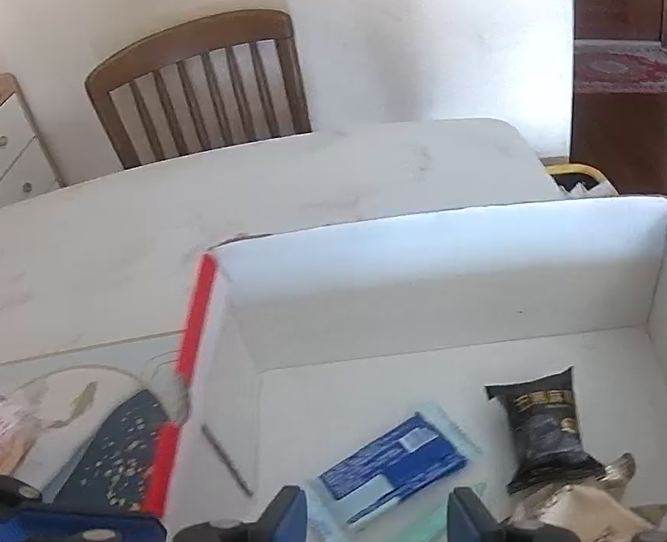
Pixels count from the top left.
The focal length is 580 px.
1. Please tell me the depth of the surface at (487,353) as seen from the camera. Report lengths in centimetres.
37.1
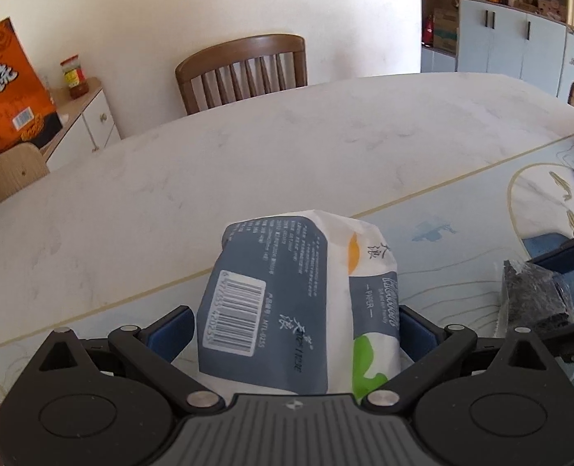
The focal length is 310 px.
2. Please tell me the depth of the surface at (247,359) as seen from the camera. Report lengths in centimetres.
10.4
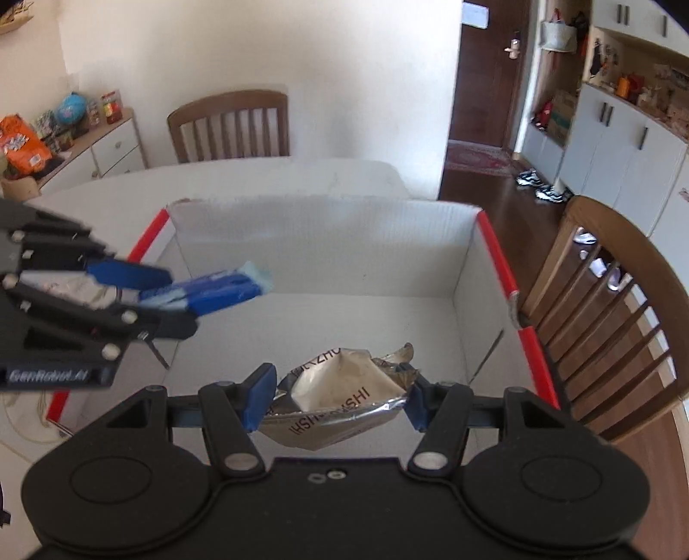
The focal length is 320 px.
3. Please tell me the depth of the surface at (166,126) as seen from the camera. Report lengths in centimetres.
106.7
